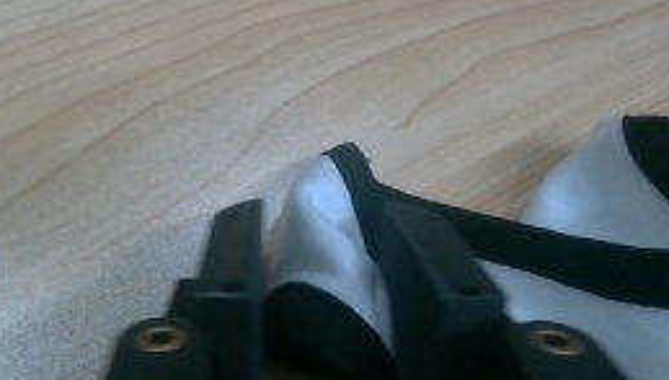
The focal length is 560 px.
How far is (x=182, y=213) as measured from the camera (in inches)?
4.50

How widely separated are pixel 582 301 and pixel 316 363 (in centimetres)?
4.9

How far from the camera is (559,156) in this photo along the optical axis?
16.3 centimetres

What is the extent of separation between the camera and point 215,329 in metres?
0.068

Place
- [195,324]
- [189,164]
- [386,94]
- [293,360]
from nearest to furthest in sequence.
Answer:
[195,324]
[293,360]
[189,164]
[386,94]

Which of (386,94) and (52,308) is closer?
(52,308)

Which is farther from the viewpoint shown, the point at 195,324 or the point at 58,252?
the point at 58,252

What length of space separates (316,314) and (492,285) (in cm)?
2.7

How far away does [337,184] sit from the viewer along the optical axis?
4.18 inches

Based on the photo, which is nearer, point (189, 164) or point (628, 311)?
point (628, 311)

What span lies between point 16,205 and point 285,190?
5.4 cm

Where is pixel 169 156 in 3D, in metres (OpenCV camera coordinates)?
(-0.036, -0.007, 0.120)

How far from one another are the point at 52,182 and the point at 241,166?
0.132 ft

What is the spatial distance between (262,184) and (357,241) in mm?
35

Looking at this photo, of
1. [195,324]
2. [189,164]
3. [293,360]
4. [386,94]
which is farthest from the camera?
[386,94]

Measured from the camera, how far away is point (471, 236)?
113mm

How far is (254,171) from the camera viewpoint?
0.413 feet

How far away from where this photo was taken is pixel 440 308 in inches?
2.77

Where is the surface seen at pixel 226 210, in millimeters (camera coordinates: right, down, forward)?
(-19, 4, 94)

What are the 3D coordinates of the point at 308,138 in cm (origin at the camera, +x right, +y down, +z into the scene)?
(-0.7, -1.2, 13.6)

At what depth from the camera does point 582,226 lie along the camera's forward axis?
11.3cm

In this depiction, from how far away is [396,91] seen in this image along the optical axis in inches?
6.10

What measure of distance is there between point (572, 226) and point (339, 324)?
55 millimetres
